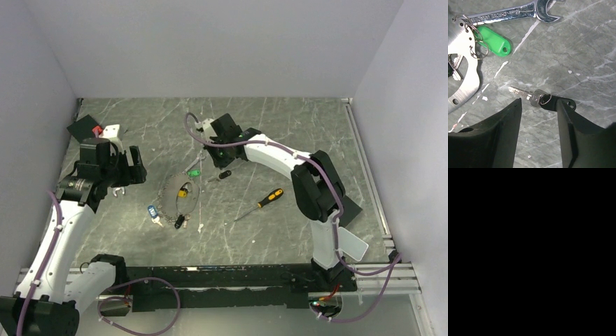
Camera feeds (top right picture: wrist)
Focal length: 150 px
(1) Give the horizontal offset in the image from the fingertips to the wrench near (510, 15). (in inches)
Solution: 1.4 inches left
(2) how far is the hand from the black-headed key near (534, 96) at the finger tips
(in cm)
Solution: 5.6 centimeters
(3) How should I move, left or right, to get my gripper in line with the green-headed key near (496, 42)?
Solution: left
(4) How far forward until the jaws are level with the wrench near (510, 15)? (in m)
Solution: 0.091 meters
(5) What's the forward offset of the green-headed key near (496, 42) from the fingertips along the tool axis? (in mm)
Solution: 74 millimeters
